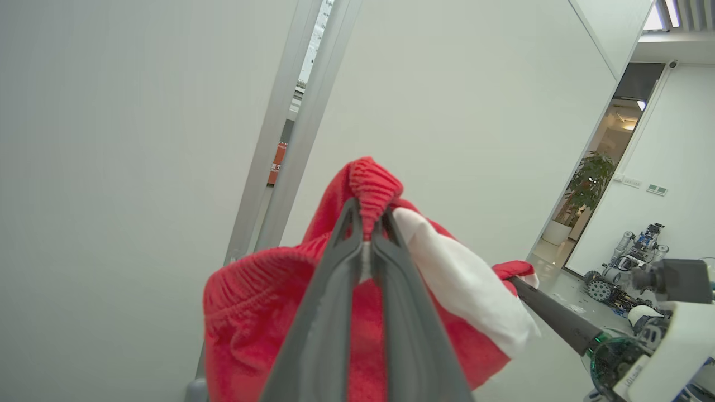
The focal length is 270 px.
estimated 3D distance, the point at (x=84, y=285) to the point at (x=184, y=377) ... 0.256 m.
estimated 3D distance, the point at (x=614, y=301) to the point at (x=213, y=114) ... 3.781 m.
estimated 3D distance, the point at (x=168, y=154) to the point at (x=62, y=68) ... 0.137 m.
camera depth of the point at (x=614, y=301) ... 2.644 m.
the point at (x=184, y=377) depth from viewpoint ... 0.485 m.
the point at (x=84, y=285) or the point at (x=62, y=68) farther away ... The point at (x=84, y=285).
